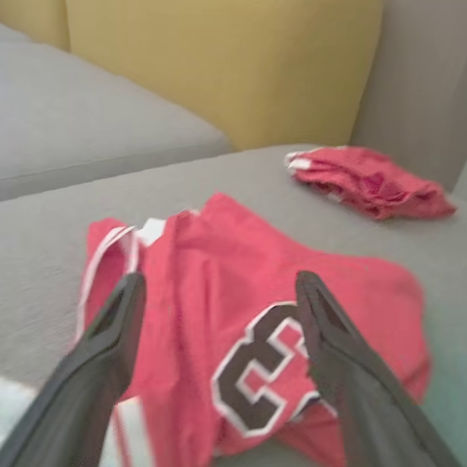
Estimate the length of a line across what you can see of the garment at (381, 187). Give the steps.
Real span ≈ 19.1 cm
Endpoints: (301, 151), (444, 216)
Apparent span = √((444 − 301)² + (216 − 151)²) = 157 px
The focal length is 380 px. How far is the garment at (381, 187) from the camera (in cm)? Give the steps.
Depth = focal length × real span ÷ apparent span = 380 × 19.1 ÷ 157 = 46.2 cm
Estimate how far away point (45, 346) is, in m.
0.242
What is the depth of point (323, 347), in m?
0.082
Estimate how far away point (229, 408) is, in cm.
19.0
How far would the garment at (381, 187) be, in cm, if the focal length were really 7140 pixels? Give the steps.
Depth = focal length × real span ÷ apparent span = 7140 × 19.1 ÷ 157 = 868.6 cm
